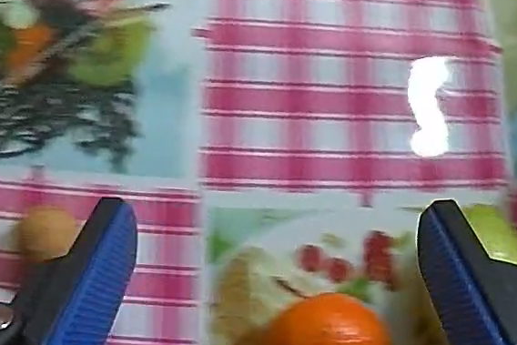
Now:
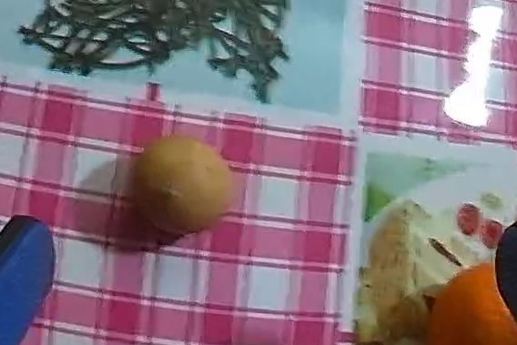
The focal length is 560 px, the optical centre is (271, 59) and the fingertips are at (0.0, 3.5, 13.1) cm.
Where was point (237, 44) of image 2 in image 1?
[98, 128]
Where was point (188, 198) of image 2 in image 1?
[50, 252]
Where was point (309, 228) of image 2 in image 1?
[163, 271]
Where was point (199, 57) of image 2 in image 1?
[69, 142]
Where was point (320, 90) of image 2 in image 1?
[167, 159]
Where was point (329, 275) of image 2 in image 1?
[184, 309]
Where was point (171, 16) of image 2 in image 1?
[49, 112]
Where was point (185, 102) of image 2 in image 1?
[61, 178]
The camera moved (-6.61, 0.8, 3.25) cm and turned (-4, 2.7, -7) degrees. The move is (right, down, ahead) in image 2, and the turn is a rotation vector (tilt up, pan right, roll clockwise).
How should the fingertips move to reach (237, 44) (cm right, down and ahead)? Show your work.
Same point in image 1: (98, 128)
Lens distortion: small
Corrected for the turn = (98, 128) rotated by (4, -2.7, 7) degrees = (65, 66)
Parallax in x = 65 - 237 = -172 px
Pixels from centre = 65 - 271 = -206 px
Depth = (focal length × move right - pixels from centre × move ahead) / parallax = (560 × (-6.61) - (-206) × 3.25) / (-172) = (-3701.6 - (-669.5)) / (-172) = -3032.1 / (-172) = 17.6 cm
Right of the camera = (x - centre x) × depth / focal length = (237 - 271) × 17.6 / 560 = -1.1 cm
Down from the camera = (y - centre y) × depth / focal length = (44 - 59) × 17.6 / 560 = -0.5 cm
Offset = (right, down, depth) - fingertips = (-1.1, -0.5, 17.6) - (0.0, 3.5, 13.1) = (-1.1, -4.0, 4.5) cm
Between the fingers? no
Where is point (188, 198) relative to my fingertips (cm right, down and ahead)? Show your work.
Same point in image 1: (50, 252)
Lens distortion: too large to triangulate
Estimated depth ≈ 13.1 cm
Right of the camera ≈ -2.0 cm
Down from the camera ≈ 3.4 cm
Offset = (right, down, depth) - fingertips = (-2.0, 3.4, 13.1) - (0.0, 3.5, 13.1) = (-2.0, -0.1, 0.0) cm
Between the fingers? yes
